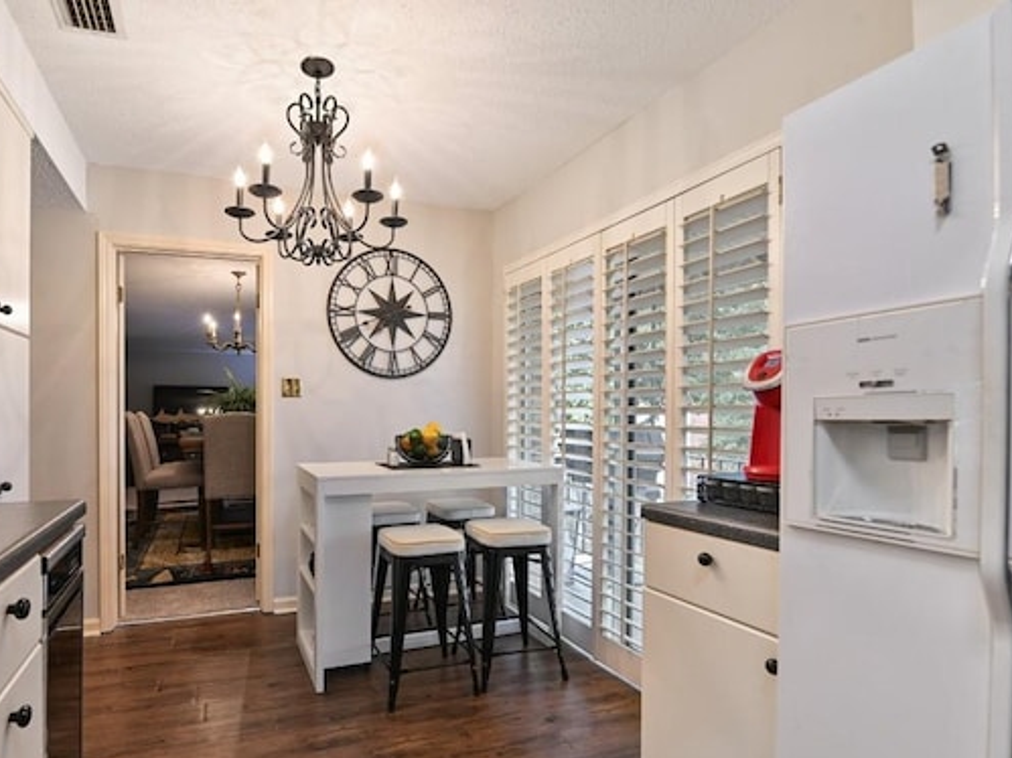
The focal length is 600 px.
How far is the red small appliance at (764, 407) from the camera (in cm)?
163.6
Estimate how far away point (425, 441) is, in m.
2.85
